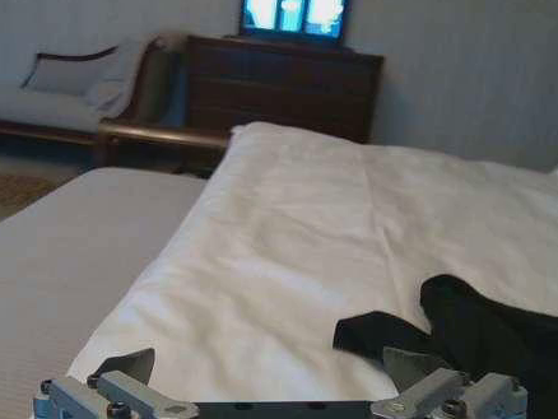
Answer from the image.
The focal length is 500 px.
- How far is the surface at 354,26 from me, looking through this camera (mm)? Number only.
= 3376
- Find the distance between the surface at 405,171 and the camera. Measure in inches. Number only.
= 49.0
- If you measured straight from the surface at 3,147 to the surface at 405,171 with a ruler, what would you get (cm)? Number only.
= 305.1
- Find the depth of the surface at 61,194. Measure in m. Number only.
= 1.314
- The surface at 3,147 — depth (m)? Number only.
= 3.342
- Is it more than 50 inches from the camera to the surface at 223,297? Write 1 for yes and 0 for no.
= 0
